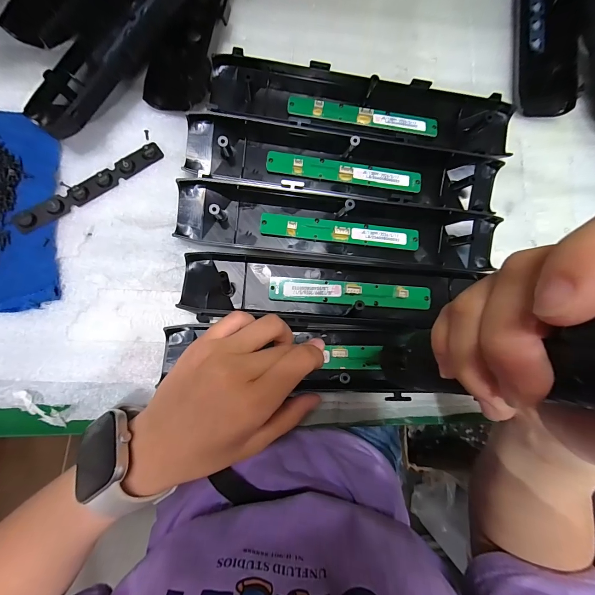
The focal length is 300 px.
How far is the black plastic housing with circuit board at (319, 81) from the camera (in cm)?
27.3
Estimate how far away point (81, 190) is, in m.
0.246
